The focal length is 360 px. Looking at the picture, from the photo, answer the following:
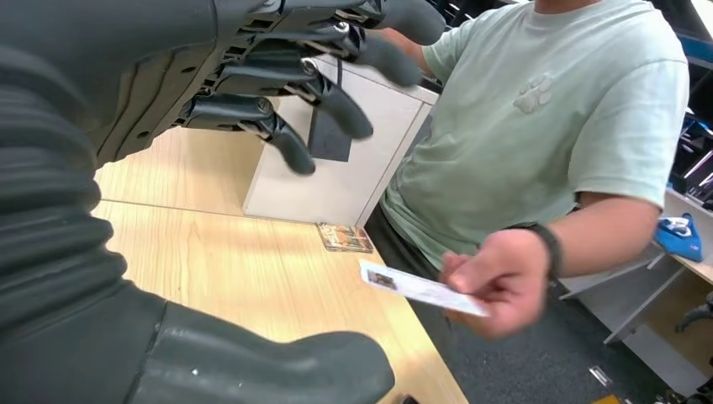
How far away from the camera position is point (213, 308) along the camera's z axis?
1.178 ft

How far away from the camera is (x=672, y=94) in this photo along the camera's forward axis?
478 mm

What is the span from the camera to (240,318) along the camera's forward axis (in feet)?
1.195
